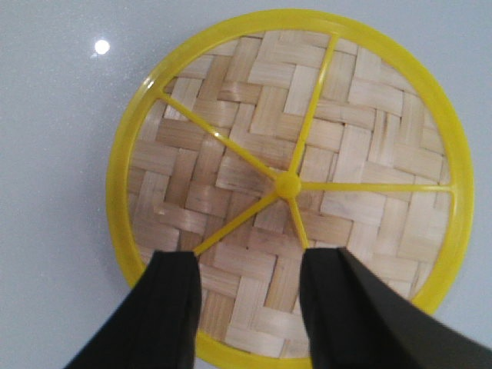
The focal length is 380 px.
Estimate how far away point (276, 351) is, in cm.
21.6
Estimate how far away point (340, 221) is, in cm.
20.8
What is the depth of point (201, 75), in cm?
23.0
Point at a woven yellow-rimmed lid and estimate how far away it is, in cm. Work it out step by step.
Position in the image: (289, 131)
Endpoints: (118, 260), (452, 110)
Span in pixels = √((452 - 118)² + (260 - 110)²) = 366 px
True span ≈ 21.9 cm
Depth = focal length × true span / span in pixels = 380 × 21.9 / 366 = 22.7 cm
